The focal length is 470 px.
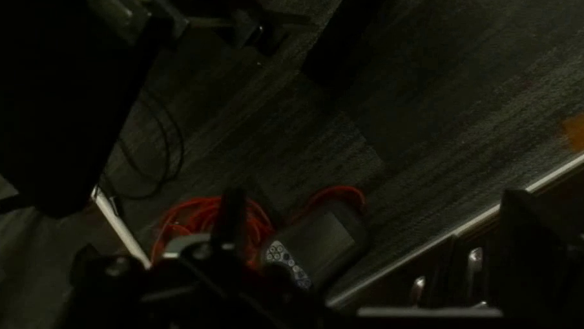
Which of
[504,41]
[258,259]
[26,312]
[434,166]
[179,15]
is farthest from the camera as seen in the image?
[26,312]

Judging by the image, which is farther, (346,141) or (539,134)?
(346,141)

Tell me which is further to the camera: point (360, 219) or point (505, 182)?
point (360, 219)

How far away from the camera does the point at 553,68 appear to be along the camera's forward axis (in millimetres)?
884

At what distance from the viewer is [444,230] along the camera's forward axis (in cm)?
105.3

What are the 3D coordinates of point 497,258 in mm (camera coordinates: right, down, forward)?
(268, 122, 632)

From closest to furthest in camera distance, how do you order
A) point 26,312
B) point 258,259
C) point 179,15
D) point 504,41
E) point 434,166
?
point 179,15
point 504,41
point 434,166
point 258,259
point 26,312

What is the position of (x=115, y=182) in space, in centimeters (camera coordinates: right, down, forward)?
(-51.5, 5.2, 137.9)

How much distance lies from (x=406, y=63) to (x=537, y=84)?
249mm

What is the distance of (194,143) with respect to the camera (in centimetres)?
124.3

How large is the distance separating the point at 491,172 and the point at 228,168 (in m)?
0.62

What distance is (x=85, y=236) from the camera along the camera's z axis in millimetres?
1460

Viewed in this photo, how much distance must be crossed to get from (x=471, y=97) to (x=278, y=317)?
3.130 ft

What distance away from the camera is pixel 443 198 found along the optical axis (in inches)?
40.73

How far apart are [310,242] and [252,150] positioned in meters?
0.27

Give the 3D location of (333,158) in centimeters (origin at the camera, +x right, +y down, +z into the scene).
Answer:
(9.5, -1.4, 110.4)

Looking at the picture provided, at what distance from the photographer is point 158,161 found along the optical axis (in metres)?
1.30

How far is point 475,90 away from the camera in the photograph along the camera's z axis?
3.109 feet

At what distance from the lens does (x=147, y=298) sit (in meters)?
0.11

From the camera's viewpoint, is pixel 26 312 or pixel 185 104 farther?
pixel 26 312

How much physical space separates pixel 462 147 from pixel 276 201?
0.46 meters

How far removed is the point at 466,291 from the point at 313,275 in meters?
0.52

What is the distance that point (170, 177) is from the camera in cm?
129.8
